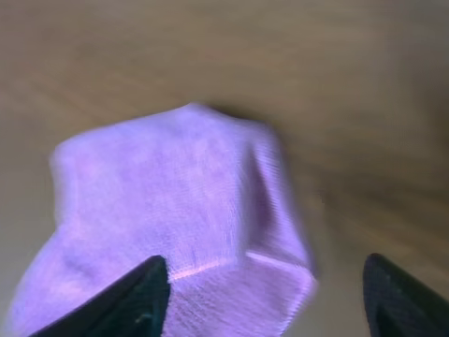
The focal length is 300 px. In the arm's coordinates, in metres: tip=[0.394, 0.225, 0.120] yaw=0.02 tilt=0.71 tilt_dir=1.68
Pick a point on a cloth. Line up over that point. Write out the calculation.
Cloth: pixel (172, 197)
Where the gripper would land: (276, 265)
Offset right in the picture ≈ -0.071 m
Offset up in the picture ≈ 0.045 m
Picture right, in the arm's axes = (cos(yaw), sin(yaw)) = (cos(0.02), sin(0.02)) = (1.000, 0.020)
Picture up, in the arm's axes = (-sin(yaw), cos(yaw)) = (-0.020, 1.000)
Move = offset right × picture right + offset up × picture up = -0.071 × (1.000, 0.020) + 0.045 × (-0.020, 1.000) = (-0.072, 0.044) m
Goal = tip + move = (0.394, 0.225) + (-0.072, 0.044) = (0.322, 0.269) m
Distance to move = √((-0.072)² + 0.044²) = 0.084 m
Lined up to begin with (within 0.02 m)? 0.084 ≥ 0.02, so no
